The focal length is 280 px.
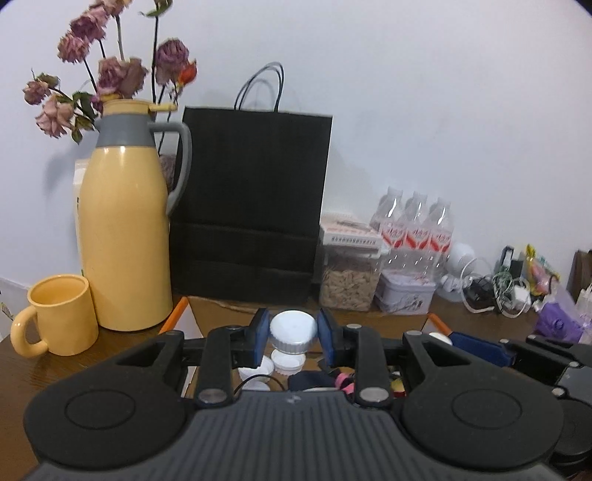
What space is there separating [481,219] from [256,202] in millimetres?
563

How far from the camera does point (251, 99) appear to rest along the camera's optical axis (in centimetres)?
49.2

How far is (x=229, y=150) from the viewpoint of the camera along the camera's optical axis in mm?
424

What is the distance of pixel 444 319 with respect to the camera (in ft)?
1.579

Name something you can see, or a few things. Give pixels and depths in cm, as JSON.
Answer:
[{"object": "black paper bag", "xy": [252, 207], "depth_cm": 44.6}, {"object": "tin", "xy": [405, 296], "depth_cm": 47.8}, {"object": "yellow thermos", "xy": [124, 237], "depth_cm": 30.0}, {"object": "seed jar", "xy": [350, 285], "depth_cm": 47.0}, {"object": "small white round-lidded jar", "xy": [293, 330], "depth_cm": 12.9}, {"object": "orange cardboard box", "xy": [174, 316], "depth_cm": 27.0}]

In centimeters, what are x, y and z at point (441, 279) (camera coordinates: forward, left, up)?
(59.8, -35.5, -7.9)

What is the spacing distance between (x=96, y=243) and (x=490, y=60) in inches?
36.71

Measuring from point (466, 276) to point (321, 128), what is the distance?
485 millimetres

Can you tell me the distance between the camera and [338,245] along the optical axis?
420 millimetres

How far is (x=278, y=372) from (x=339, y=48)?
1.967ft

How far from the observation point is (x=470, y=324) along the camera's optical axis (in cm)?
46.3

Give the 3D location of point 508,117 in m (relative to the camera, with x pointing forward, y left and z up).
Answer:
(0.512, -0.573, 0.347)

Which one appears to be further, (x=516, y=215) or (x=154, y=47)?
(x=516, y=215)

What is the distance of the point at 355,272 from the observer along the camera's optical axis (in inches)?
18.35

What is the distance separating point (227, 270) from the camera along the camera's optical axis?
0.466 m

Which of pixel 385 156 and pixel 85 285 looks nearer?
pixel 85 285

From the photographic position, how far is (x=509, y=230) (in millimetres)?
607

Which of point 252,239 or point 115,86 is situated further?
point 252,239
